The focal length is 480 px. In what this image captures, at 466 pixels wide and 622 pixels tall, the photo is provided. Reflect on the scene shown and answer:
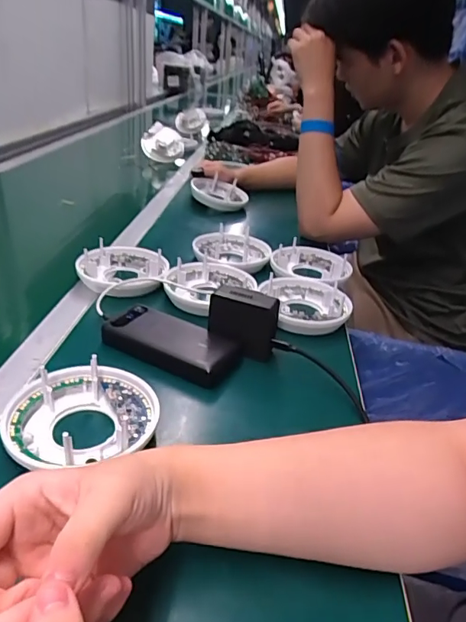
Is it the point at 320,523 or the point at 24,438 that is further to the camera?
the point at 24,438

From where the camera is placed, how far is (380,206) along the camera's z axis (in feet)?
2.67

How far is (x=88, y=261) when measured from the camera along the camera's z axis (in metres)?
0.69

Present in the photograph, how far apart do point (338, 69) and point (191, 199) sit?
391mm

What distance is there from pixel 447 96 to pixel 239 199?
43.0 centimetres

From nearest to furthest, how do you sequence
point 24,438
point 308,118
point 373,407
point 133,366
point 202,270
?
point 24,438 → point 133,366 → point 202,270 → point 308,118 → point 373,407

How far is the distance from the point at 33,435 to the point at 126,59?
6.261ft

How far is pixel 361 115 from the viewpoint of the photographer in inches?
41.11

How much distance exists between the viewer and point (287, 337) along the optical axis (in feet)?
2.04

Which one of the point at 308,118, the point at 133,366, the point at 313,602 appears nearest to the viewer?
the point at 313,602

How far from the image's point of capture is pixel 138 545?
298 mm

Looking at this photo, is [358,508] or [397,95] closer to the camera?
[358,508]

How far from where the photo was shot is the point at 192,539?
323 mm

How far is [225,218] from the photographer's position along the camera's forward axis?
1.01m

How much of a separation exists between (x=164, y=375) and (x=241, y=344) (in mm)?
93

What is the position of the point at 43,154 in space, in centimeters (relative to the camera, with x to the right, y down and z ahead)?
(-65.0, -53.5, 163.0)

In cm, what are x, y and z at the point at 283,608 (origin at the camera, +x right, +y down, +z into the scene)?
(3.3, 19.5, 31.1)

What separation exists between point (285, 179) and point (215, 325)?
2.519ft

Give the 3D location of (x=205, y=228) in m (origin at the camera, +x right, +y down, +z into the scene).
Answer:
(-0.056, -0.168, 0.963)

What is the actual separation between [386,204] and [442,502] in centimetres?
58.8

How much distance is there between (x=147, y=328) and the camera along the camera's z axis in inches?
21.61

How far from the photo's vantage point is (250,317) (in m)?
0.54

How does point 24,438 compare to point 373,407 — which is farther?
point 373,407
